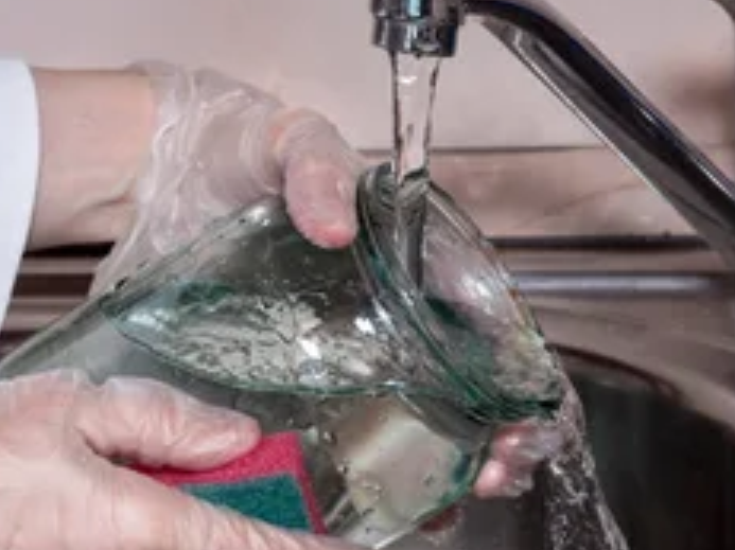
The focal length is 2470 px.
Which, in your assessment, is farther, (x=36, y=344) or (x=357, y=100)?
(x=357, y=100)

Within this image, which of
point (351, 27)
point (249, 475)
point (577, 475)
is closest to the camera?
point (249, 475)

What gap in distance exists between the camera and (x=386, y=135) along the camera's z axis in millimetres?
1192

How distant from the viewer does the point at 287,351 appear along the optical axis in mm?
815

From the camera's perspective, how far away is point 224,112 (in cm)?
101

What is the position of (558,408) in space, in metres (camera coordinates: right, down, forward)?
(0.06, 0.04, 0.80)

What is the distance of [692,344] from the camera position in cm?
109

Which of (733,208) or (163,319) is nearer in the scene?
(163,319)

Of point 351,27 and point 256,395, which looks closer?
point 256,395

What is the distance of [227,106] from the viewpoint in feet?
3.31

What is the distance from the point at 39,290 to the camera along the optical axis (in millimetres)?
1135

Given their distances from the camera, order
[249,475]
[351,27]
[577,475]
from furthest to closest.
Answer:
1. [351,27]
2. [577,475]
3. [249,475]

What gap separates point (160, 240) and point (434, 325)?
0.77 ft

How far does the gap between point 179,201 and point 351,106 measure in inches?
7.7

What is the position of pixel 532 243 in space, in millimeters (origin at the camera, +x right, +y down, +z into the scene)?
(79, -15, 1188)

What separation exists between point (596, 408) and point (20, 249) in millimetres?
261

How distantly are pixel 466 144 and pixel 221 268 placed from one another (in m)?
0.37

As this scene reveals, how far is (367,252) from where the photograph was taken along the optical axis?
831 millimetres

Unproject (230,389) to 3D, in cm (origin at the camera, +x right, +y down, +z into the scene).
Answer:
(-5, 4, 82)

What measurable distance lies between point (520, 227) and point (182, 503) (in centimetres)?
42

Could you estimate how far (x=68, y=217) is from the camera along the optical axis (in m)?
1.01

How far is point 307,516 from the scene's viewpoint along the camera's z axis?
2.67ft

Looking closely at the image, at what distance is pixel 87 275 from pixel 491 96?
0.21 m
